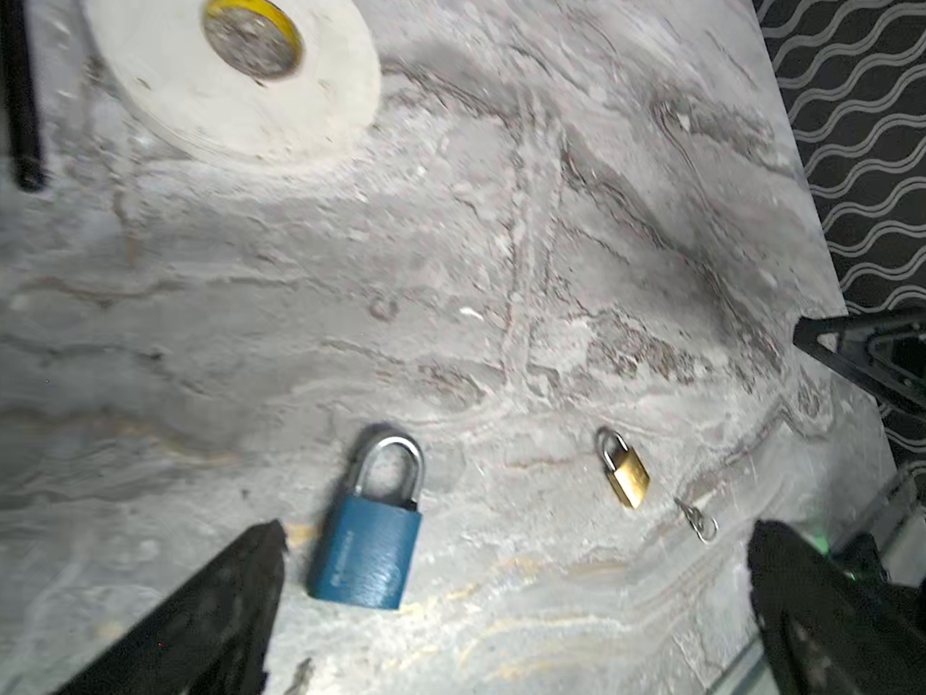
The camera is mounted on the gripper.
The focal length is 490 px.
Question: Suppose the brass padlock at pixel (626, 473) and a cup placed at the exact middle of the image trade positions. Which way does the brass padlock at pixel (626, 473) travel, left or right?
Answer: left

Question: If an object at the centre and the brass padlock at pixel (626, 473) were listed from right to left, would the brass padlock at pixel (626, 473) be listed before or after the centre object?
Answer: before

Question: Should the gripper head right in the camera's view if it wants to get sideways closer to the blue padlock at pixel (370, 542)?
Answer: no

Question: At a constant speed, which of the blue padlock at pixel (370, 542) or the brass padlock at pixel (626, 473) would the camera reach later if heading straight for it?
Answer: the brass padlock

